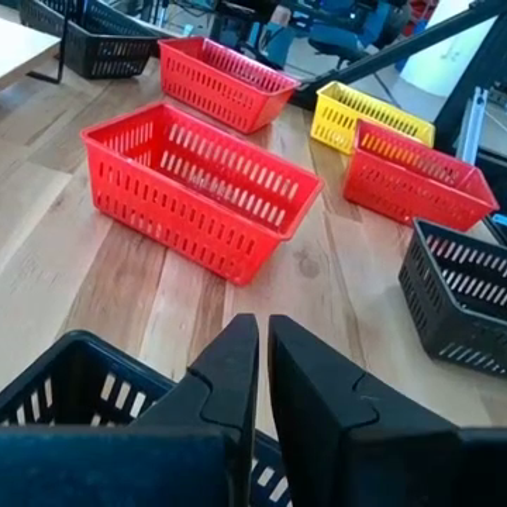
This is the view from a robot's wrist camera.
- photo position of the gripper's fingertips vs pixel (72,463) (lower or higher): higher
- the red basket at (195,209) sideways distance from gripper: 32 millimetres to the left
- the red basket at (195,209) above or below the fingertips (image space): above
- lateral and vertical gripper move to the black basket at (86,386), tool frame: 66 millimetres to the left and 52 millimetres down
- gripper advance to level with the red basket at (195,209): 189 millimetres
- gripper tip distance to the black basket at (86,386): 99 millimetres
